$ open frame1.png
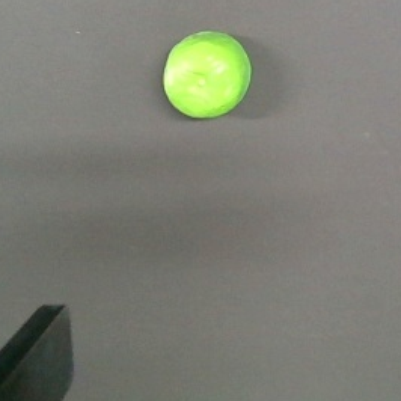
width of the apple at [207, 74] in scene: 3.0 in.
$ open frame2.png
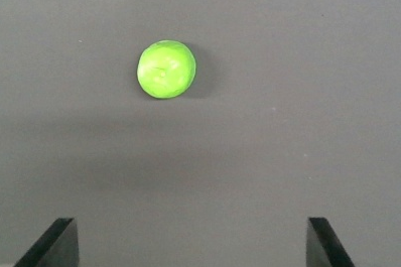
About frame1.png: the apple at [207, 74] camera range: 19.4 in.
